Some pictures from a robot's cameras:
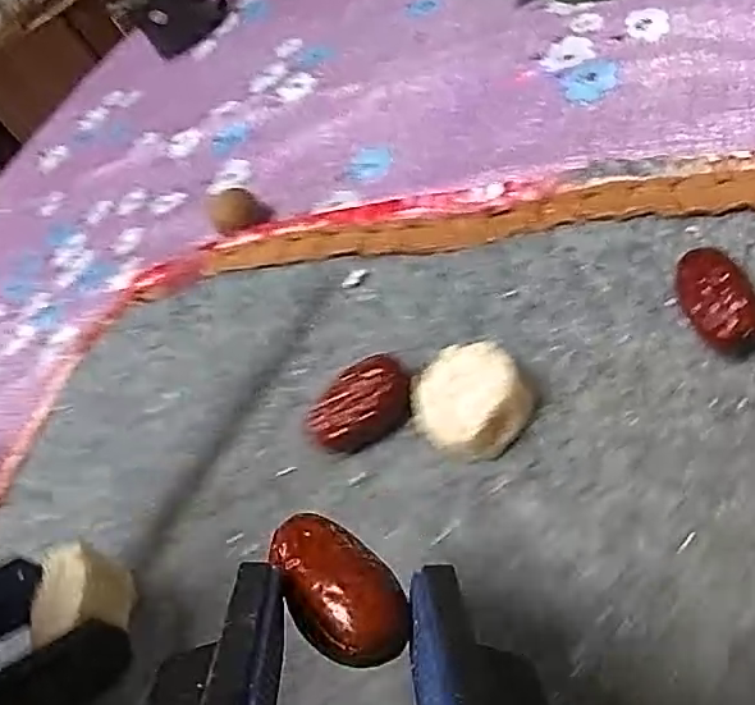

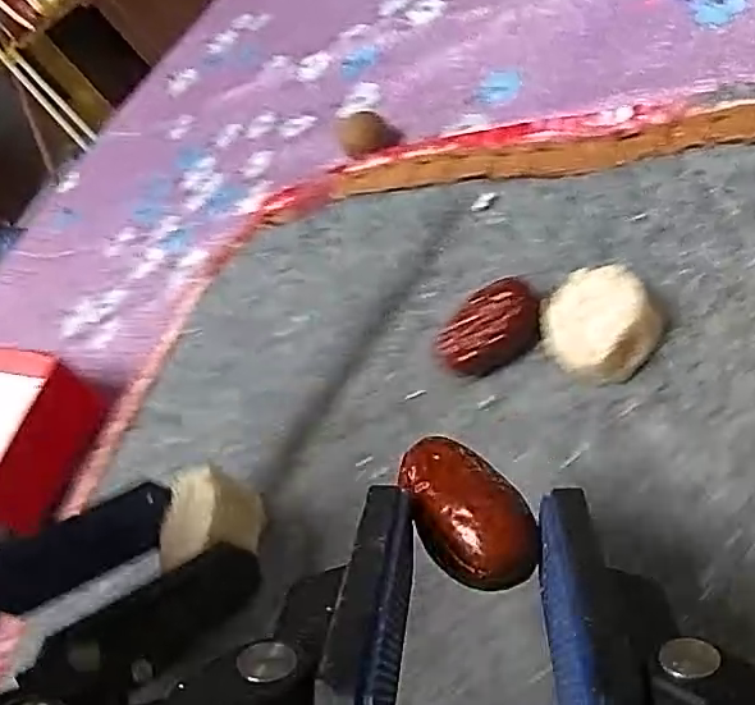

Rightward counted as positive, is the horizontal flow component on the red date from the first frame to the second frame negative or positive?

Positive.

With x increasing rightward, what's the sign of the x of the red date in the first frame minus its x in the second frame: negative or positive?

Negative.

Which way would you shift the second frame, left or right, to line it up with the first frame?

Left.

